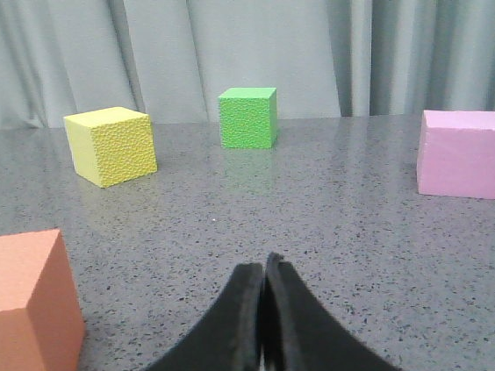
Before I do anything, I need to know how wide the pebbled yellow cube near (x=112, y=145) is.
83 mm.
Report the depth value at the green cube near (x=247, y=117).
492 mm.
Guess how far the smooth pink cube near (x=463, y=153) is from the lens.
347 mm.
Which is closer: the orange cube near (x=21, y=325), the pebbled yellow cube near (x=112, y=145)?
The orange cube.
